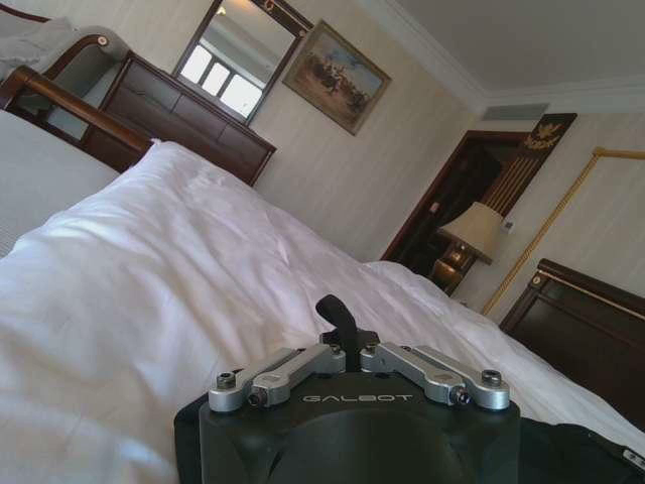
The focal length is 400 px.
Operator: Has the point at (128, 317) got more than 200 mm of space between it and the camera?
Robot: yes
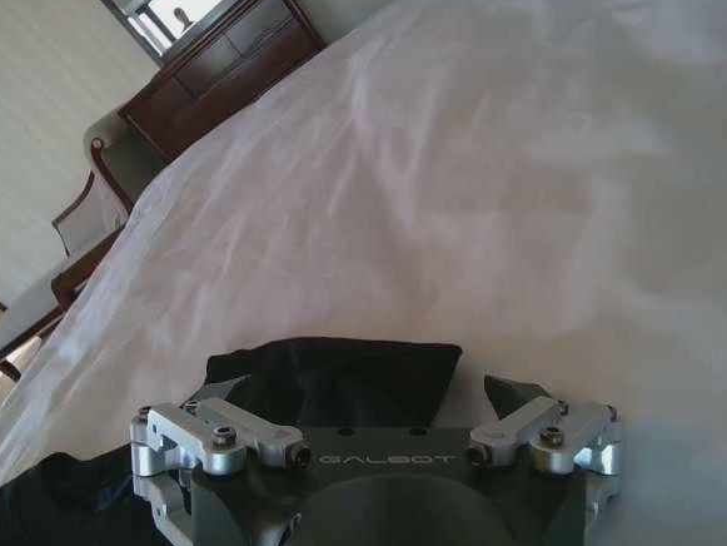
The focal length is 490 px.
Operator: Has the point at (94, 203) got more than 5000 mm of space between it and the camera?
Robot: no
